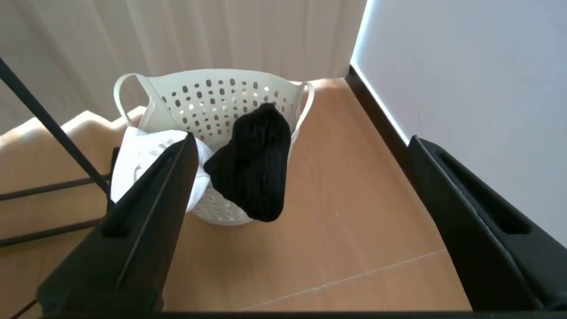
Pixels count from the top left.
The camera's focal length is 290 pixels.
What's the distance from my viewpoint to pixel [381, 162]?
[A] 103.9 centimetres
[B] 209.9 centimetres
[A] 103.9 centimetres
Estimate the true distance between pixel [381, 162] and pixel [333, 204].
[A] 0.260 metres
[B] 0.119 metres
[A] 0.260 metres
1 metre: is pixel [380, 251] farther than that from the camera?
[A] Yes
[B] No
[B] No
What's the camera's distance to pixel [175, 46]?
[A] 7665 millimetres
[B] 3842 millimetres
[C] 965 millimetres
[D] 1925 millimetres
[C] 965 millimetres
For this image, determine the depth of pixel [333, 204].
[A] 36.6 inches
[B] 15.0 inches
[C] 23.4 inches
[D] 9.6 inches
[A] 36.6 inches
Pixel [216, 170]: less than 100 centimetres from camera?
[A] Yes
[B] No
[A] Yes
